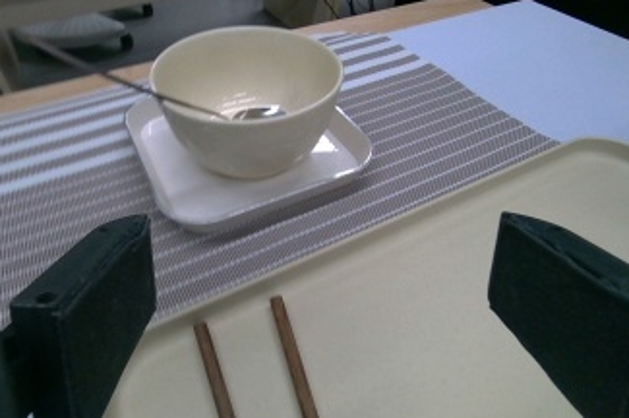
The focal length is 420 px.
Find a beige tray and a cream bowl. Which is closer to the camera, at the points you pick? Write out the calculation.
Beige tray: at (426, 376), depth ≈ 19.6 cm
Cream bowl: at (235, 68), depth ≈ 31.1 cm
Depths: 19.6 < 31.1
Closer: beige tray
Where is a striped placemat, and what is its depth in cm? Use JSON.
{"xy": [16, 179], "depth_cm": 29.4}
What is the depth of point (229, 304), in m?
0.21
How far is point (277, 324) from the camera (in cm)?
21.2
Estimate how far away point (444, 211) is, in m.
0.26
